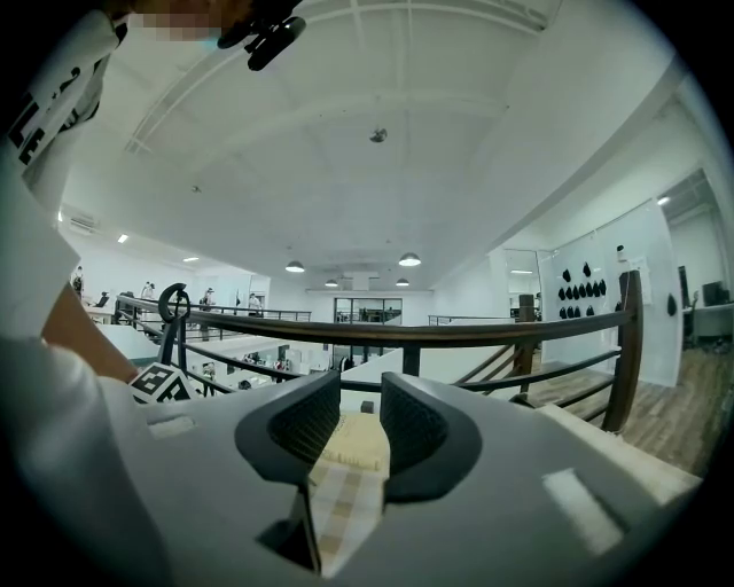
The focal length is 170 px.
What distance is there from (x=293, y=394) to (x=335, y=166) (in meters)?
3.303

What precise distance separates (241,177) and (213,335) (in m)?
3.803

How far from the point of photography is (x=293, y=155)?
2.299 metres

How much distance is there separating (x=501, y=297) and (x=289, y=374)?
346.2cm

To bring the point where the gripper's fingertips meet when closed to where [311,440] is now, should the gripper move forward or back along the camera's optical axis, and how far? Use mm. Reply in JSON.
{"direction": "back", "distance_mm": 34}

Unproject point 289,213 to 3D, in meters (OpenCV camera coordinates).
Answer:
(-1.716, -1.696, 3.619)

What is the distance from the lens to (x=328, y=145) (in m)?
2.179

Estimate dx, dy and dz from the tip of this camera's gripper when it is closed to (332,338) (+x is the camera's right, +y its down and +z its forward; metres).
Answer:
(-0.113, 0.135, 0.511)

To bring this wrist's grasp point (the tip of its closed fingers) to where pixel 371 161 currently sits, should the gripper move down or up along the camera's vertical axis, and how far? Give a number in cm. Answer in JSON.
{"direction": "up", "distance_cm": 213.5}

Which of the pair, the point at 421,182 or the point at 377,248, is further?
the point at 377,248

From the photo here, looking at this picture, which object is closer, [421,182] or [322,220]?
[421,182]

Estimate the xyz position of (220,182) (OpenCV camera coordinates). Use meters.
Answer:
(-2.812, -2.055, 2.493)

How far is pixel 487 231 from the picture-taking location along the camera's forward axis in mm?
2344

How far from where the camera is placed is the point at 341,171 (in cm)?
266.3

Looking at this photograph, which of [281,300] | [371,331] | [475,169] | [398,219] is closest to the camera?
[371,331]

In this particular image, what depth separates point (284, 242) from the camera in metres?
4.725

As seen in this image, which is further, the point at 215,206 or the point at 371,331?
the point at 215,206

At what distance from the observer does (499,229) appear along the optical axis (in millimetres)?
2046

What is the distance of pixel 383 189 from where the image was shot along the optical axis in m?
3.060

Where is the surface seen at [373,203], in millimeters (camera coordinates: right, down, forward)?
(183, -1762, 3408)

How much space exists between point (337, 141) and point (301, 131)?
566 millimetres

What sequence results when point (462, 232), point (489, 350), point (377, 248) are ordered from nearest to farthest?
point (489, 350)
point (462, 232)
point (377, 248)

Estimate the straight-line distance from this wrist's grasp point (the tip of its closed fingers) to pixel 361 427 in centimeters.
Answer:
37.8

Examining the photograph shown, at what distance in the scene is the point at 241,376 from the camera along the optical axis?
153.09 inches

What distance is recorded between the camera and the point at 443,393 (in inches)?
2.74

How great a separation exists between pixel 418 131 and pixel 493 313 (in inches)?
129.41

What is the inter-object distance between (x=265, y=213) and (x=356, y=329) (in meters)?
4.159
